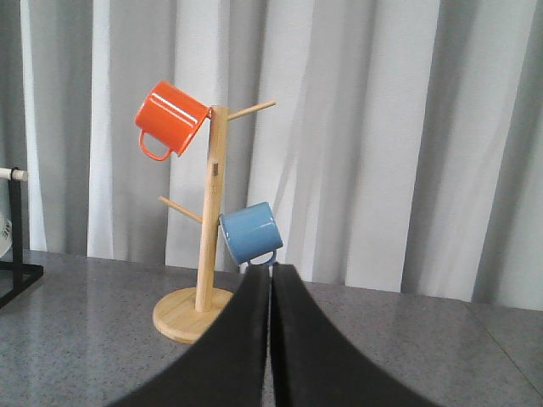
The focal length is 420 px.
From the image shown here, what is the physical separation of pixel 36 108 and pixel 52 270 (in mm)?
256

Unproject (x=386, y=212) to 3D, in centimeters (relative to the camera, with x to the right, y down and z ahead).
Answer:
(19.2, 3.1, 68.3)

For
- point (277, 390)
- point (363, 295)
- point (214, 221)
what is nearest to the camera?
point (277, 390)

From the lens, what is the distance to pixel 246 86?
0.666 metres

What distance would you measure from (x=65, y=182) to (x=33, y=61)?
0.202 metres

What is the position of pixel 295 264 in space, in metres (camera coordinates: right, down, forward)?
(0.047, 0.122, 0.725)

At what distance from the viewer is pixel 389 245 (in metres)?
0.697

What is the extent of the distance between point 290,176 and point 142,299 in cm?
29.1

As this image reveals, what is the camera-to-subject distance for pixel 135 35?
0.655 m

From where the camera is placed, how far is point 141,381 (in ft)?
1.483

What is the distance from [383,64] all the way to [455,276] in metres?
0.372

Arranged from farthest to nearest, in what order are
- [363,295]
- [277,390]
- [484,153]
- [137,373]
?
[363,295]
[484,153]
[137,373]
[277,390]

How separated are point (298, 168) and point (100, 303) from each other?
35.2cm

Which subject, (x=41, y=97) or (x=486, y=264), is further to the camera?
(x=486, y=264)

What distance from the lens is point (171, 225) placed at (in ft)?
2.369

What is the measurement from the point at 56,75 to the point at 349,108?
1.541 feet

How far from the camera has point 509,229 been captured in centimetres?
70.8

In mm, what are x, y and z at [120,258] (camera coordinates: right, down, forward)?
(-261, 114, 742)

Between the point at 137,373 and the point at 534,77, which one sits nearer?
the point at 137,373

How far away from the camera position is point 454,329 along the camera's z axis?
622 mm

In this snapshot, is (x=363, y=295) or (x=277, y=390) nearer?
(x=277, y=390)

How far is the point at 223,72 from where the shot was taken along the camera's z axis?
0.625m

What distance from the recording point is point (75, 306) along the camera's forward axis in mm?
577
